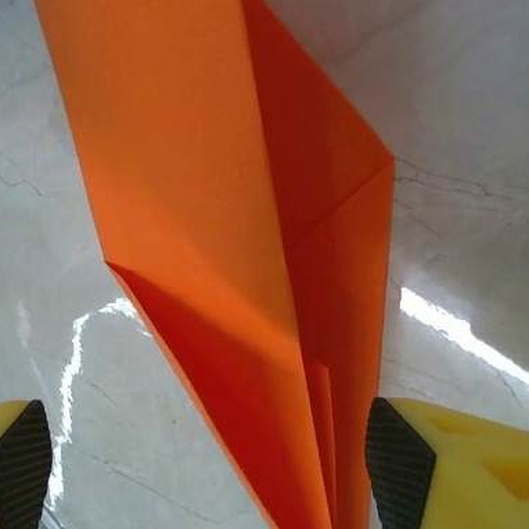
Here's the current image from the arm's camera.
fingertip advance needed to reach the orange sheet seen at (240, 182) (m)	0.026
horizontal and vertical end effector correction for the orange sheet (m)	right 0.006, up 0.035
